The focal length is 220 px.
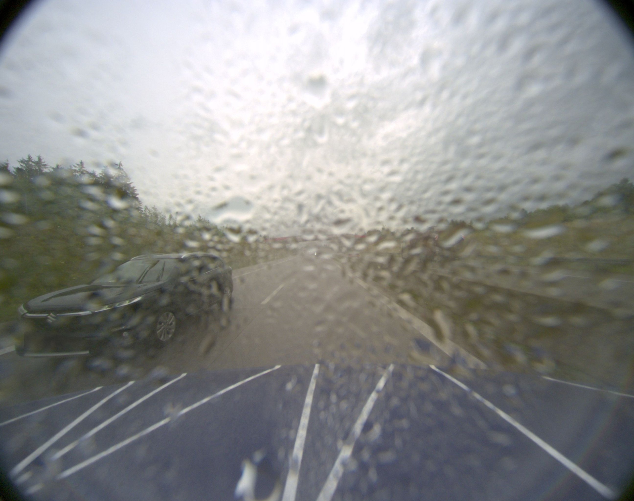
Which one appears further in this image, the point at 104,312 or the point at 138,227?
the point at 138,227

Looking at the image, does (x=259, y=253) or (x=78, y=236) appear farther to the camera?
(x=259, y=253)

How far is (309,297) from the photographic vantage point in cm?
781

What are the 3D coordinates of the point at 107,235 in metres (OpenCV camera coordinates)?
(-16.81, -1.40, 17.71)

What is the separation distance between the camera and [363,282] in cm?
1082

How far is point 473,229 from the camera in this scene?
16.6 metres

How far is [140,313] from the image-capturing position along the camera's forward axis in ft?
11.4

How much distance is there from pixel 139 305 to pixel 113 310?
13.1 inches

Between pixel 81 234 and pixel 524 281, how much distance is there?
26.6 metres

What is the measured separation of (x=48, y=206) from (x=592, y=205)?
47192 mm

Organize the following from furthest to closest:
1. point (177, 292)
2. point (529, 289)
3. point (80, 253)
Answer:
point (80, 253)
point (529, 289)
point (177, 292)

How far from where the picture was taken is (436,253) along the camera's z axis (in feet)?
60.2

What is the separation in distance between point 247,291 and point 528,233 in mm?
30275

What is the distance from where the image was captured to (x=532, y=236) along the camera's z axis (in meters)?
23.4

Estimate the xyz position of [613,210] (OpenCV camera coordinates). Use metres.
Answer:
(28.13, -4.07, 21.19)

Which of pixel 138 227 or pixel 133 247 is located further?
pixel 138 227

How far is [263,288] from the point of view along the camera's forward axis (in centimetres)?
1001

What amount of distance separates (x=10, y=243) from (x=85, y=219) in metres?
8.63

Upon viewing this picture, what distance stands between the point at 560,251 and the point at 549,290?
15317mm

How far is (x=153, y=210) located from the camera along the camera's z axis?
29.2 meters

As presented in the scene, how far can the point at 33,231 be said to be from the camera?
13.1 metres

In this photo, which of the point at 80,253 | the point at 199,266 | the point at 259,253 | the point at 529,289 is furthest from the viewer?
the point at 259,253

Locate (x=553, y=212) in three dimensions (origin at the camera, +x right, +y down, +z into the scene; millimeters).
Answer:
(26734, -4581, 25326)
